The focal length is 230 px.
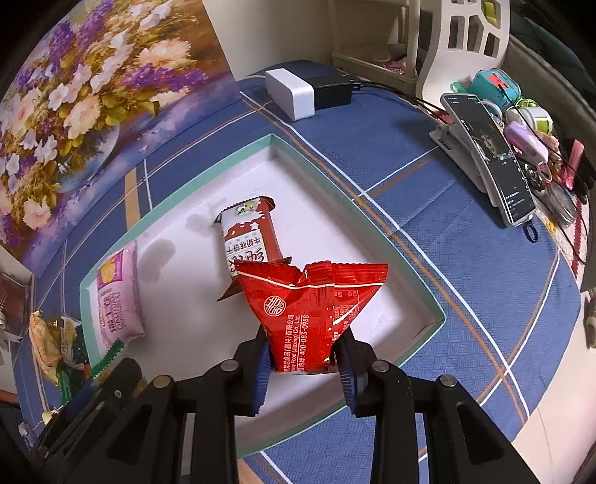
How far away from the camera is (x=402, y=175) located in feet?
0.675

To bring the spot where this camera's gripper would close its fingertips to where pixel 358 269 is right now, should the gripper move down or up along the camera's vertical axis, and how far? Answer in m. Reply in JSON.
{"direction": "up", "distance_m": 0.033}

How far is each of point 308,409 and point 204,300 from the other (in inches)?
4.79

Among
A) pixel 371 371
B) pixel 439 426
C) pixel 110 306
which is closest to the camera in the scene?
pixel 439 426

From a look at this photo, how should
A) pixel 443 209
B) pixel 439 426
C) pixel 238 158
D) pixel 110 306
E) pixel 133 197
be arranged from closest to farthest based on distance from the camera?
pixel 439 426 → pixel 110 306 → pixel 443 209 → pixel 238 158 → pixel 133 197

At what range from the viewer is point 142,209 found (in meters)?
0.240

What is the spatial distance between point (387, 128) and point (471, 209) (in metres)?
0.142

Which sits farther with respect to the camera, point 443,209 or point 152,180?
point 152,180

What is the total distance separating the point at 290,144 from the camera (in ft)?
0.789

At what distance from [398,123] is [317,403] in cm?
32.2

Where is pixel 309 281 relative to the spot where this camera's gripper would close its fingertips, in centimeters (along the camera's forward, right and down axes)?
(-3.2, 0.2, -2.8)

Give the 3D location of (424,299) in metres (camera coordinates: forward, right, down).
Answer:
(0.141, 0.085, 0.026)

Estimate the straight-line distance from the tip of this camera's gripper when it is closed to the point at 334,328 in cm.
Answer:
3.9

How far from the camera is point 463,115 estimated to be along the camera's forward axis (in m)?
0.162

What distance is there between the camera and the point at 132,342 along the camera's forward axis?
0.568ft

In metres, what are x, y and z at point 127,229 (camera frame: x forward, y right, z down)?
(0.232, -0.227, -0.043)

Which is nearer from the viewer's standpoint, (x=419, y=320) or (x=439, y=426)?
(x=439, y=426)

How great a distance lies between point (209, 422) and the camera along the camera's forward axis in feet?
0.161

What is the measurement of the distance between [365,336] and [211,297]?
12.8 cm

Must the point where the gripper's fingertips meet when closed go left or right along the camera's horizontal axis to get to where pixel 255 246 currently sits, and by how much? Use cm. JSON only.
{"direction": "left", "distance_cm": 3.4}

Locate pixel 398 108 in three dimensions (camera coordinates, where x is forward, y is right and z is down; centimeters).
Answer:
(25.3, 13.9, -22.1)

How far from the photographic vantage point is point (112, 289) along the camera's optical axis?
0.158 m

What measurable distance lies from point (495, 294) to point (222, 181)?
0.290m

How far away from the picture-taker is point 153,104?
0.232m

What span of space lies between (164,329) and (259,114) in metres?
0.301

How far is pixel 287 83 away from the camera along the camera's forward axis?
22.5 centimetres
